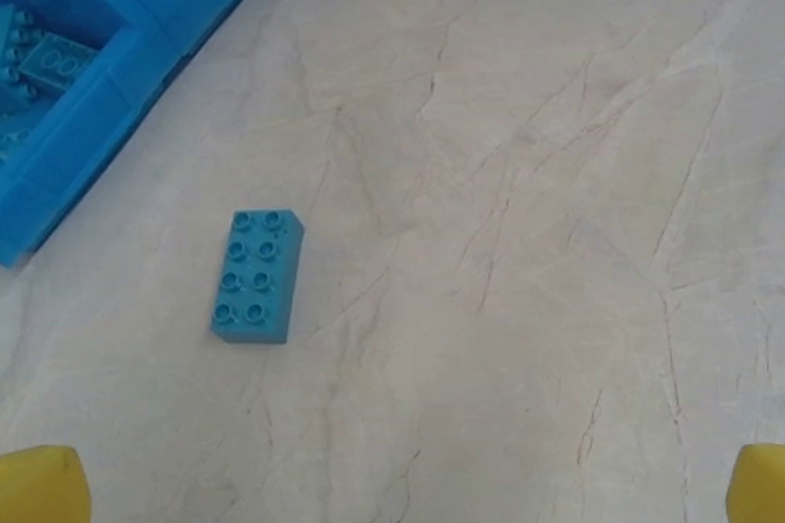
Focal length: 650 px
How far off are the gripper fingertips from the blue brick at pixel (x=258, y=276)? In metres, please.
0.223 m
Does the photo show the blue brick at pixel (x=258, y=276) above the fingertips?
yes
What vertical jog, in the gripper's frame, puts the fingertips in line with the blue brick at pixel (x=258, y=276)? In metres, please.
0.078 m down
